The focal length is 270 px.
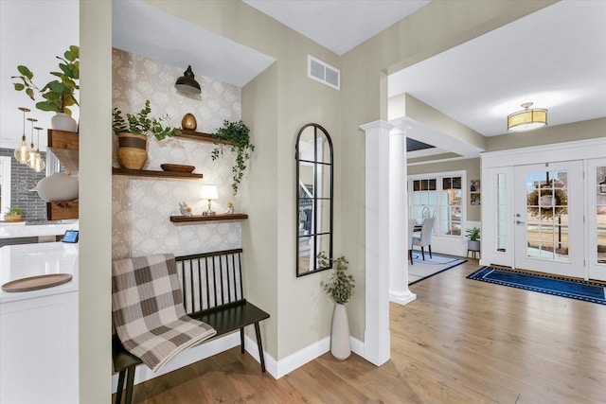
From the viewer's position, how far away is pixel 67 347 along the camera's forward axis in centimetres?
144

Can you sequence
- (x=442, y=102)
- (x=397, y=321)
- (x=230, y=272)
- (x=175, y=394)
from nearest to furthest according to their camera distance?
(x=175, y=394) → (x=230, y=272) → (x=397, y=321) → (x=442, y=102)

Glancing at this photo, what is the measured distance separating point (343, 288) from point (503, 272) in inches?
174

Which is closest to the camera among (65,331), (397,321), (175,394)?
(65,331)

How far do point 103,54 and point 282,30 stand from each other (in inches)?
49.5

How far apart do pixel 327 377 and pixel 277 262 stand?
0.95 meters

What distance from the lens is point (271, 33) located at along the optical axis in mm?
2035

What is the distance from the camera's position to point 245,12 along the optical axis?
191cm

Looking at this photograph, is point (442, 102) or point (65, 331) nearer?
point (65, 331)

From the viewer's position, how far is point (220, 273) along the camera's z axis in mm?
2336

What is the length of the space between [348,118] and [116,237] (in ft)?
6.84

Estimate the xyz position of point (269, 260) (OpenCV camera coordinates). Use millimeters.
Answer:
(-270, 472, 2139)

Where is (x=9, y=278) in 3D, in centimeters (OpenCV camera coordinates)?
(-165, 43, 150)

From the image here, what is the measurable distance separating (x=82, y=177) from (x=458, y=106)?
14.5ft

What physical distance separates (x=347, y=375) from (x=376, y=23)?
2.74m

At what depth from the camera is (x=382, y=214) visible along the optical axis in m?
2.20

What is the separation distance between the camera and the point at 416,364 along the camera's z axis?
7.19ft

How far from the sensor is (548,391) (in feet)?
6.24

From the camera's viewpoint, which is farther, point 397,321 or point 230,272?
point 397,321

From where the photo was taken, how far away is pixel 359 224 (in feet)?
7.62

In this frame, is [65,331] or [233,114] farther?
[233,114]

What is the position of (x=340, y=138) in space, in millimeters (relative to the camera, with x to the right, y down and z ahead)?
(349, -593, 2486)

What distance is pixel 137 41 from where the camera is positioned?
1.84 metres
